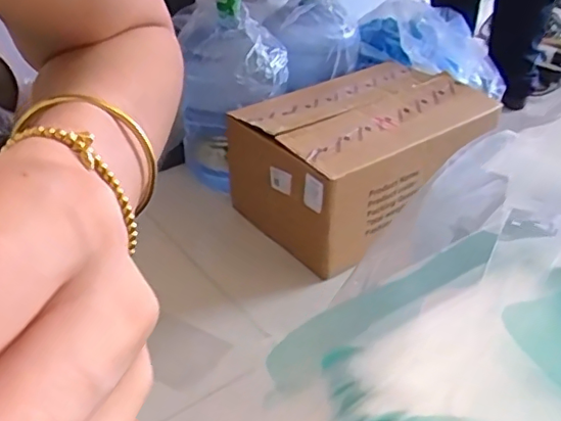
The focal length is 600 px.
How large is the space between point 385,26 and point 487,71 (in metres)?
0.353

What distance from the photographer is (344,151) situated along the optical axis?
121.9 cm

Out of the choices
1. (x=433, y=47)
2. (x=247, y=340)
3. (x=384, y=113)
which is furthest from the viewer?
(x=433, y=47)

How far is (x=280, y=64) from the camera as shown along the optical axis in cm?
137.0

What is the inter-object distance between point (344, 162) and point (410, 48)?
1.600 ft

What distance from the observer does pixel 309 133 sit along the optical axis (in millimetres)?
1238

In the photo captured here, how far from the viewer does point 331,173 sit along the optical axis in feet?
3.900

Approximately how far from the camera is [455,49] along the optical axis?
4.860 ft

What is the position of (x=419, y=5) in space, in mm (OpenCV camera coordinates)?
(356, -525, 1522)

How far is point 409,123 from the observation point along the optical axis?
1.318 m

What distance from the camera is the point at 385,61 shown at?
1.566m

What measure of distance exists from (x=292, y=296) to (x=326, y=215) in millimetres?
172

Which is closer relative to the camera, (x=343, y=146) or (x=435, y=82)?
(x=343, y=146)

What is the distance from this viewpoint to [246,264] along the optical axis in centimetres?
128.1

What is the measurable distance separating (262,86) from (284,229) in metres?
0.324

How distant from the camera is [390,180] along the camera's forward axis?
3.976 feet

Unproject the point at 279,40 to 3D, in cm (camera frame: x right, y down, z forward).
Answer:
(-0.2, -40.9, 143.4)

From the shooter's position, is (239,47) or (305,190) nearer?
(305,190)

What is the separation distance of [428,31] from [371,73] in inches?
6.78

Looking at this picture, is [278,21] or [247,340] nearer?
[247,340]

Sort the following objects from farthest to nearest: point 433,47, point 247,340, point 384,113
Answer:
point 433,47
point 384,113
point 247,340

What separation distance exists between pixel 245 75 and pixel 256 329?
0.549 meters

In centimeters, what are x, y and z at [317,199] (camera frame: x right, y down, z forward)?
(7.2, -2.1, 116.2)
